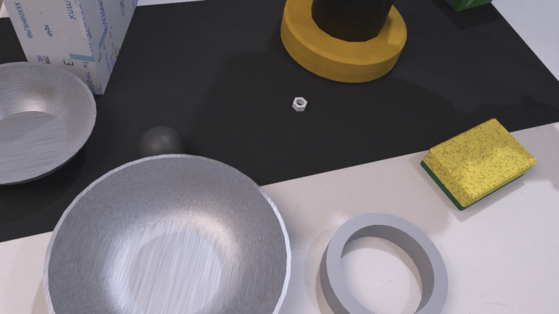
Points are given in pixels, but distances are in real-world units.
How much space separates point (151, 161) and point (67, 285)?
10.6 centimetres

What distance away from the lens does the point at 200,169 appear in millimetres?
371

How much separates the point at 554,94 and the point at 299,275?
0.394 m

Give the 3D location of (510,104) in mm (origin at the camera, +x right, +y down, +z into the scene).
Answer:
(264, -60, 522)

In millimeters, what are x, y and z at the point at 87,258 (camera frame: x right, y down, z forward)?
(-141, 74, 335)

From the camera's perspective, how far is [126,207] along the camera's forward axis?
1.188 ft

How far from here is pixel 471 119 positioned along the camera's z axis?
0.499m

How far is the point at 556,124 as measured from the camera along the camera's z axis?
0.515m

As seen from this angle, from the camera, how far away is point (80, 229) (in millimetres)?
335

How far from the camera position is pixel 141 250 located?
0.359m

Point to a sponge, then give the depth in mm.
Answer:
(476, 163), 429 mm

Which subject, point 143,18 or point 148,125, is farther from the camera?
point 143,18

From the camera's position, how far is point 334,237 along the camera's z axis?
0.368 m

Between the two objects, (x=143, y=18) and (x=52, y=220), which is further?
(x=143, y=18)

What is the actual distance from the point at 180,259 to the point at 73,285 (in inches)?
3.08

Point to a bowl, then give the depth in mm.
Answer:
(168, 243), 365 mm

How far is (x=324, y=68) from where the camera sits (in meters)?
0.488

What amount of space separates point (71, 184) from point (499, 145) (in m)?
0.396

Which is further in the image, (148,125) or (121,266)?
(148,125)

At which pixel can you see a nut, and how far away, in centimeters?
(301,101), 47.3 centimeters
